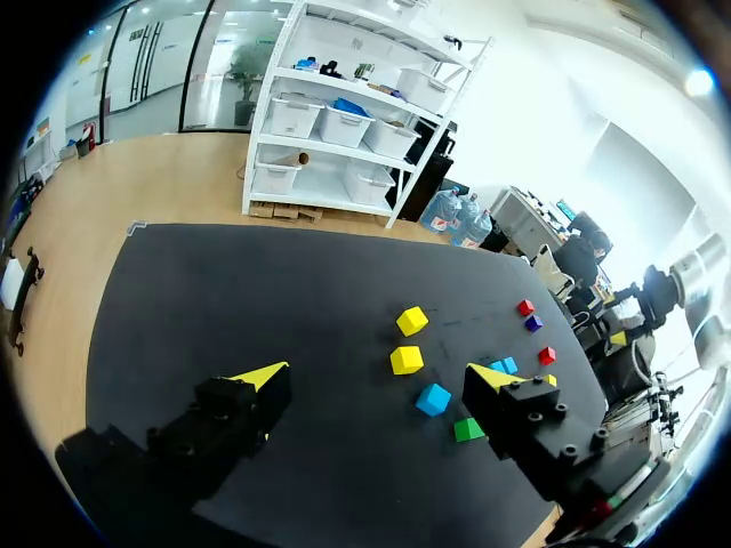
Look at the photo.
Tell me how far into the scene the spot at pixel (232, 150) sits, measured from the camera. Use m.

1.829 m

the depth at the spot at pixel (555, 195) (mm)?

2386 mm

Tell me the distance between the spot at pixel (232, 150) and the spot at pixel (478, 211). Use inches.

96.3 in

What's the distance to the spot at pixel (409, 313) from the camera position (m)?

0.350 m

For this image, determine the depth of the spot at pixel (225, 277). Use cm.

28.9 cm

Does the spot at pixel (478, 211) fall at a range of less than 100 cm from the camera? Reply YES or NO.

NO

